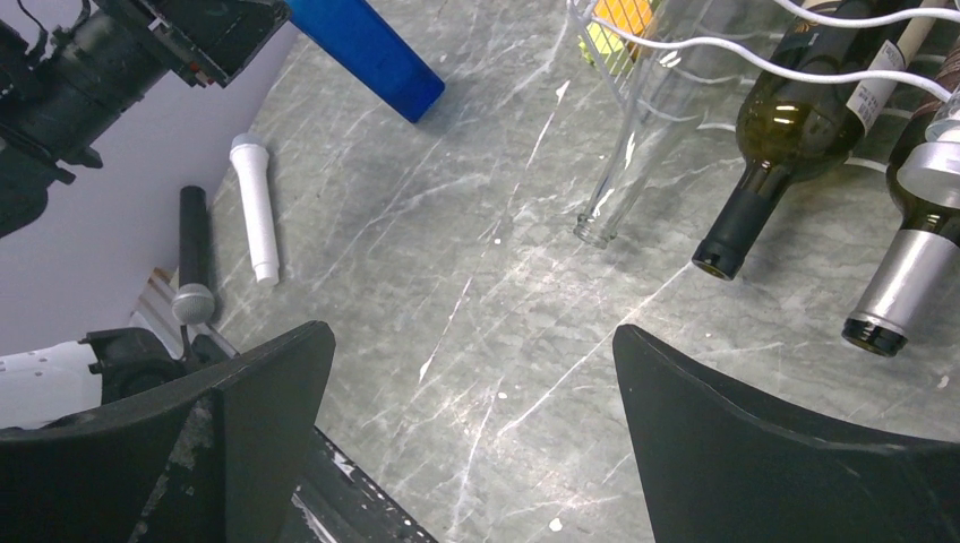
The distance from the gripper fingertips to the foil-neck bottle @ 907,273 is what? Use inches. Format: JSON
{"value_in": 10.4}
